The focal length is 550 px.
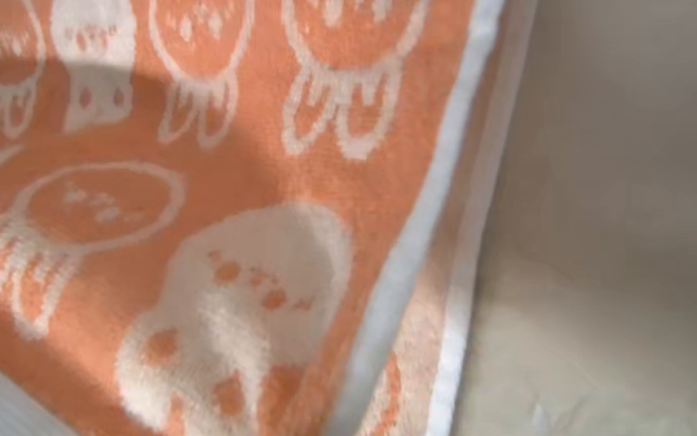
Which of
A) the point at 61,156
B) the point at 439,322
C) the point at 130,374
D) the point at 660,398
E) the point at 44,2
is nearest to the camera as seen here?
the point at 130,374

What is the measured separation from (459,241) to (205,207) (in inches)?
2.85

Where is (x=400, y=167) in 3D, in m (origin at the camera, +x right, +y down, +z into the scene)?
(0.012, -0.013, 0.146)

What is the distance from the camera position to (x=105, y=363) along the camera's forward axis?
0.12 metres

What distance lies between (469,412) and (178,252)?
0.09 metres

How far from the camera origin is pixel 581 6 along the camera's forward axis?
0.15 metres

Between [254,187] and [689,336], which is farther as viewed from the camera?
[254,187]

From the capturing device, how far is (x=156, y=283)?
13.4 cm

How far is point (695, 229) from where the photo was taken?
0.14m

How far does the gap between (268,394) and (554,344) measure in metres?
0.08

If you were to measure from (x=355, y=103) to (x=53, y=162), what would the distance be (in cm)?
10.9

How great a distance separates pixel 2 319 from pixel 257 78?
9.7cm

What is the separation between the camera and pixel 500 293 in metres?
0.15

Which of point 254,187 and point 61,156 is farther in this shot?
point 61,156

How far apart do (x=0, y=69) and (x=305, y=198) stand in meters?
0.18

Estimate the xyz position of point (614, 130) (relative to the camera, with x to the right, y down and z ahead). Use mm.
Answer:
(63, -20, 143)

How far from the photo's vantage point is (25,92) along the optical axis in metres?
0.22

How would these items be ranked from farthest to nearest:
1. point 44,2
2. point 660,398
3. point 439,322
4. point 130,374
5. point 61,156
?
point 44,2 → point 61,156 → point 439,322 → point 660,398 → point 130,374

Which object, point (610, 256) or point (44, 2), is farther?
point (44, 2)

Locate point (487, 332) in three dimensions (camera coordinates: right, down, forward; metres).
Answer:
(0.035, 0.028, 0.154)

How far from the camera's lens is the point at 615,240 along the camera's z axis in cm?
14.3

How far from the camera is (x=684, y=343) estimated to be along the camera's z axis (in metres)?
0.14

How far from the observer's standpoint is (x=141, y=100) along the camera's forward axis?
0.641ft
